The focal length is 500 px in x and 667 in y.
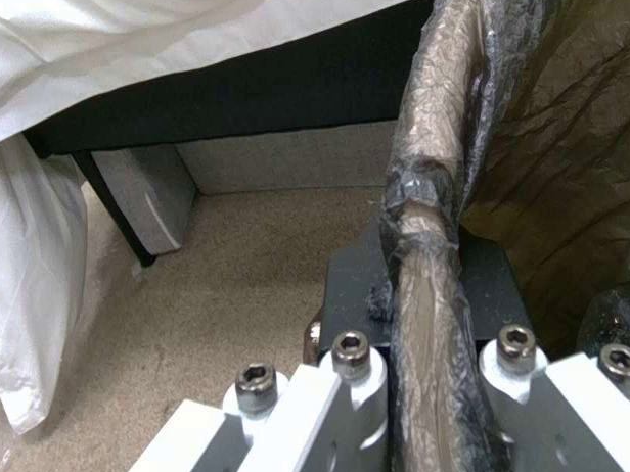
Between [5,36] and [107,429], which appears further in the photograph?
[107,429]

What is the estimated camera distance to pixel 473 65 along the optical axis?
11.3 cm

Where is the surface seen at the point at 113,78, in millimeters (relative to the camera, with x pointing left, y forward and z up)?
(193, 495, 115)

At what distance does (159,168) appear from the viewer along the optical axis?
0.690 metres

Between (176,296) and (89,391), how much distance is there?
134mm

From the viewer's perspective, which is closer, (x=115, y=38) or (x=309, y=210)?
(x=115, y=38)

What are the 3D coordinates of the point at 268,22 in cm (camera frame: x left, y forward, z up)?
(3.9, 42.5, 13.7)

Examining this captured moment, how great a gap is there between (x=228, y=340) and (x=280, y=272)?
92 millimetres

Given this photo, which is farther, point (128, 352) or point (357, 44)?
point (128, 352)

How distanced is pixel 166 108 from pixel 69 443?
0.327 meters

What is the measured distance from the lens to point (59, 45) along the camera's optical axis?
18.07 inches

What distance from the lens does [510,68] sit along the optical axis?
0.393 ft

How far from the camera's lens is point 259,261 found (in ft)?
2.271

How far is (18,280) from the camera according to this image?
59.1cm

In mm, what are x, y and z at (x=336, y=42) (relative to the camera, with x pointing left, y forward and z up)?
(-22, 469, 139)

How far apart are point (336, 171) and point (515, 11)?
600 mm

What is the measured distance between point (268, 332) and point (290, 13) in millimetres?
313

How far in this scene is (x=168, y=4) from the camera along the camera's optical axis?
0.417 m

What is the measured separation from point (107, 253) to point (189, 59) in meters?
0.403

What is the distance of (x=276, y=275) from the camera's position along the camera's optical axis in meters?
0.670

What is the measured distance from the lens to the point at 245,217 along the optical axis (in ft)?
2.441
